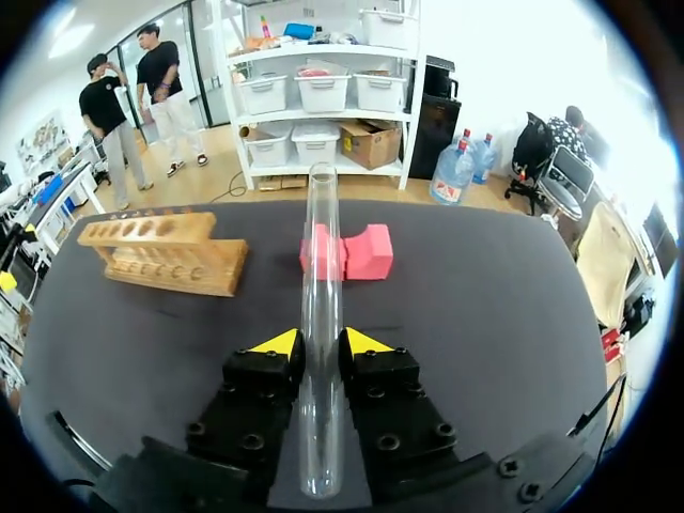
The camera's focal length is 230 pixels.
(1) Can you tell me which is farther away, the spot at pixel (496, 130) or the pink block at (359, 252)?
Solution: the spot at pixel (496, 130)
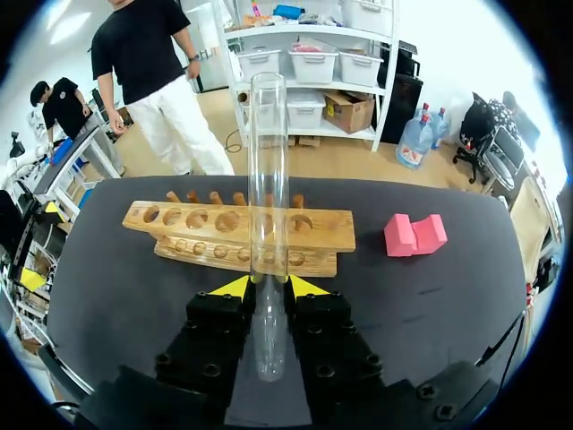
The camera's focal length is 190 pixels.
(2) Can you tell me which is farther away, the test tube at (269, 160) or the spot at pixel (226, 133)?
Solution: the spot at pixel (226, 133)
